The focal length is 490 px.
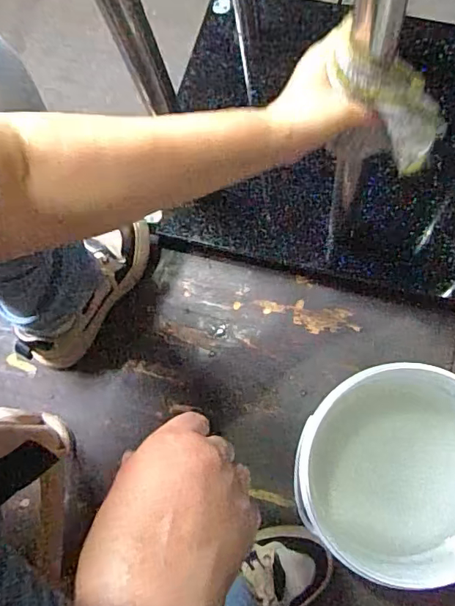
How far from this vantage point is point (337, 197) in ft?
2.338

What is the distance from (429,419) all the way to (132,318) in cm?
45.1

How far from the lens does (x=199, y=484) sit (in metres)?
0.229

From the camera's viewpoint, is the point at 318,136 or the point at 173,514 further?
the point at 318,136

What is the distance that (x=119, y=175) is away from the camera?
1.195ft

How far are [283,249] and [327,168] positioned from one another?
13.6cm

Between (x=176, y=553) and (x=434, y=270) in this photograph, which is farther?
(x=434, y=270)

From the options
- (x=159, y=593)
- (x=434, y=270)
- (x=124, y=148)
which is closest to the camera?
(x=159, y=593)

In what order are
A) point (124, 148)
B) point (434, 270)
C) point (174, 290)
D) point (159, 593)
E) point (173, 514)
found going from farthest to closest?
point (174, 290) → point (434, 270) → point (124, 148) → point (173, 514) → point (159, 593)

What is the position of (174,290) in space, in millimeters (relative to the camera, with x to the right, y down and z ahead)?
(-77, -17, 753)

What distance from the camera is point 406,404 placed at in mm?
656

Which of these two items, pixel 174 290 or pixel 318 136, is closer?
pixel 318 136

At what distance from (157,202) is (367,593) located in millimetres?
582

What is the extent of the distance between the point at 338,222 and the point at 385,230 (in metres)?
0.069

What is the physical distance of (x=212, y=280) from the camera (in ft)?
2.456

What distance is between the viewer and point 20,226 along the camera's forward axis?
1.142 ft

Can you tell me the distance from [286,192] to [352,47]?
0.345m

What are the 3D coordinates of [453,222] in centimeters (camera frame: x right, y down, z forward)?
(32.5, -11.6, 68.0)

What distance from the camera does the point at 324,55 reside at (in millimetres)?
393

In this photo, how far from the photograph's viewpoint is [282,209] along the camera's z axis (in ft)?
2.352

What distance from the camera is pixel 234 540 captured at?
0.223 meters

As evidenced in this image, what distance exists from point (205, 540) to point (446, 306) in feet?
1.876

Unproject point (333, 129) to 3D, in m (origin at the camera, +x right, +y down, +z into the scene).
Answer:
(0.087, -0.140, 0.398)
